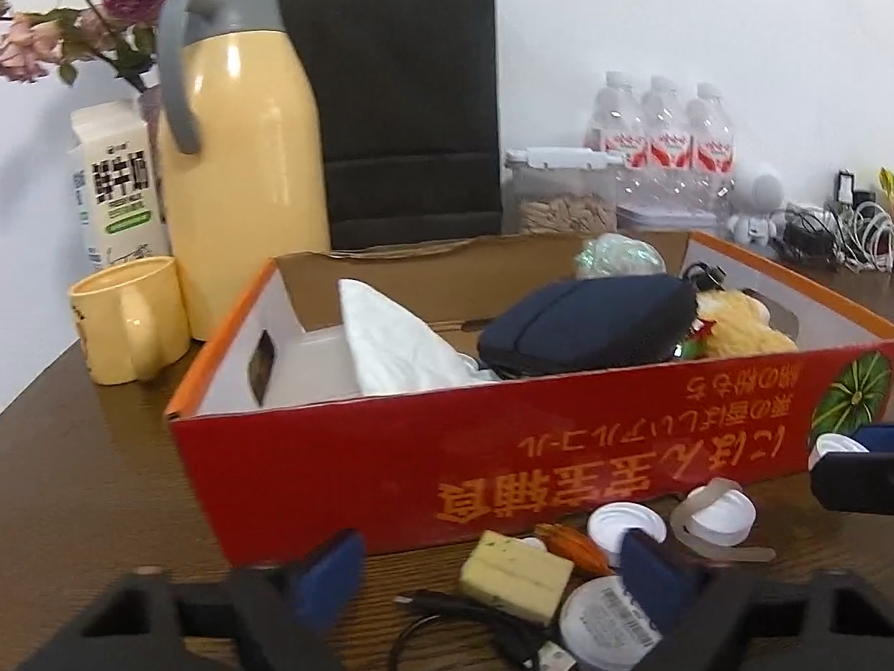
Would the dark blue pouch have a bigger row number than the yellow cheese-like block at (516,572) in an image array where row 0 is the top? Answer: no
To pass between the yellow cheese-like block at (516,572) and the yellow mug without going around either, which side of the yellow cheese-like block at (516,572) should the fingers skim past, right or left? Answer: left
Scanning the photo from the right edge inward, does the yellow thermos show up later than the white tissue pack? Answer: yes
